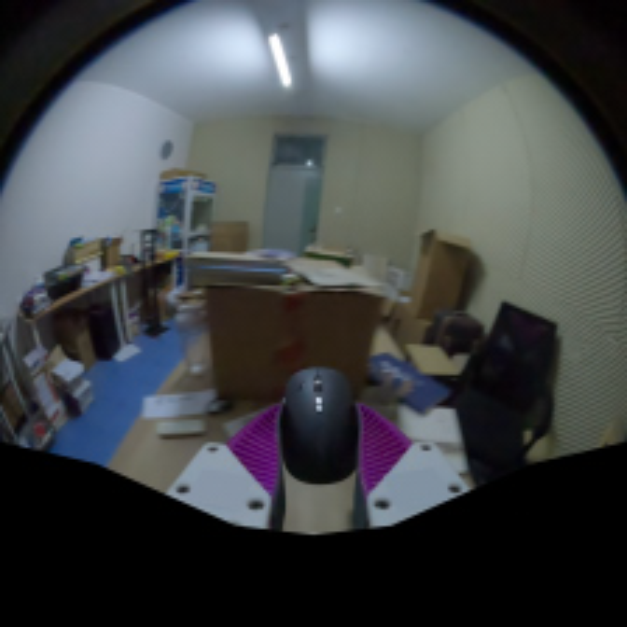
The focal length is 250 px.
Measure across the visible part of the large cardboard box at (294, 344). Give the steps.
Physical size ≈ 38.3 cm
Edges: (211, 344), (370, 344)
Apparent size = 370 − 211 = 159 px
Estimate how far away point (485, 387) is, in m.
1.081
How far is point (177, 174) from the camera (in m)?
2.661
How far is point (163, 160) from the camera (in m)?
2.580
